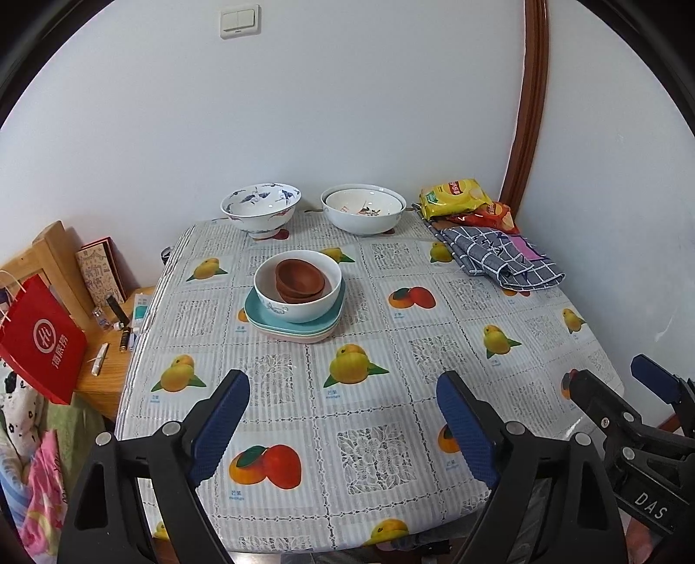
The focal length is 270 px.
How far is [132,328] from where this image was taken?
1.699 ft

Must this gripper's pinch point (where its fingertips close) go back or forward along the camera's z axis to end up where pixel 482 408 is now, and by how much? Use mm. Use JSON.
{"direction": "back", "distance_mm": 48}

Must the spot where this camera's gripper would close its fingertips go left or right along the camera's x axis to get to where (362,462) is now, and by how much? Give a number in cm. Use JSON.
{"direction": "right", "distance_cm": 2.2}

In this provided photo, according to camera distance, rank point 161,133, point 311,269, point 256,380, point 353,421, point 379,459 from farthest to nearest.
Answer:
point 161,133, point 311,269, point 256,380, point 353,421, point 379,459

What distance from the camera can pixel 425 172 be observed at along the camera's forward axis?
0.665 m

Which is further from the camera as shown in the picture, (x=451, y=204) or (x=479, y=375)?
(x=451, y=204)

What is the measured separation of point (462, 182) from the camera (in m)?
0.599

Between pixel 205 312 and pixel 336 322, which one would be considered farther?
pixel 205 312

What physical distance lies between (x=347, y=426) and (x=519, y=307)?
39.5cm

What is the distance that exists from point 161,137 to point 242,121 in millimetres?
215

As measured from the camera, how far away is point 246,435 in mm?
270

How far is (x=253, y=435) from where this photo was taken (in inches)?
10.67

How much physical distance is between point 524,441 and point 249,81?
709 millimetres

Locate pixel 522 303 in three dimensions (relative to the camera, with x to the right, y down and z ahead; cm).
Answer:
(36.0, 0.3, 45.0)

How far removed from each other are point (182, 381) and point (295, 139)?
566 mm

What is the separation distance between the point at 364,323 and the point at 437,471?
9.38 inches

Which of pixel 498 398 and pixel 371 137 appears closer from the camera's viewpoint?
pixel 498 398

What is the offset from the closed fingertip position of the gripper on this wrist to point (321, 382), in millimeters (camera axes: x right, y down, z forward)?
(-27, 68, 198)

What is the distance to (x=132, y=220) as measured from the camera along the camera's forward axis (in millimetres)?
562

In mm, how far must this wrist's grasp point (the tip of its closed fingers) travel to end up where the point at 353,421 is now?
194

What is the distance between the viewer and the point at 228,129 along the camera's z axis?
493mm

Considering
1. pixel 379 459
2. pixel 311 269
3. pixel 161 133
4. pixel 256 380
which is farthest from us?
pixel 161 133

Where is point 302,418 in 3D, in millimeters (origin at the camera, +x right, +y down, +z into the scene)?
(-48, 138, 292)

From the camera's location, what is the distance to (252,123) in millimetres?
499

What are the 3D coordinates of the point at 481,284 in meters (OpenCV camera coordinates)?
(0.272, -0.035, 0.478)

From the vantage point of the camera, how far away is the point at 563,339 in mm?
383

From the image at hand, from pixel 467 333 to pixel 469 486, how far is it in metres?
0.239
